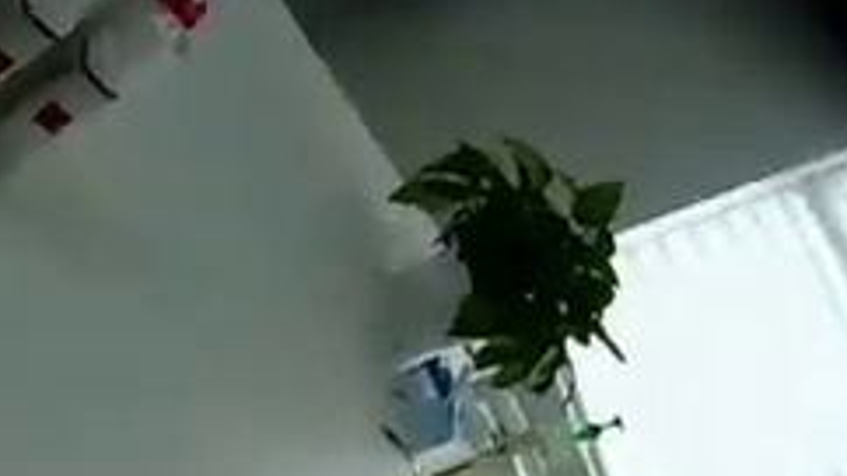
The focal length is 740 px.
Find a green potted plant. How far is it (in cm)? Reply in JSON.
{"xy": [519, 253], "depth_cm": 103.0}
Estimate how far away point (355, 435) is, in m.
0.716
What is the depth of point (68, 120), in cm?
30.2
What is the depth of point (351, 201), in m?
1.104
